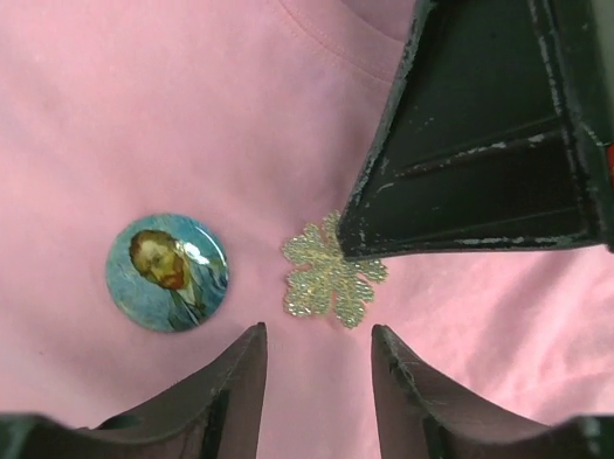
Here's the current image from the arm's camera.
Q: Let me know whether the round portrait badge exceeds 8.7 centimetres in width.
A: Nope
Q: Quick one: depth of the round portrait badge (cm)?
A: 16.4 centimetres
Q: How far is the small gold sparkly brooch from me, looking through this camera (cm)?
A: 16.9 centimetres
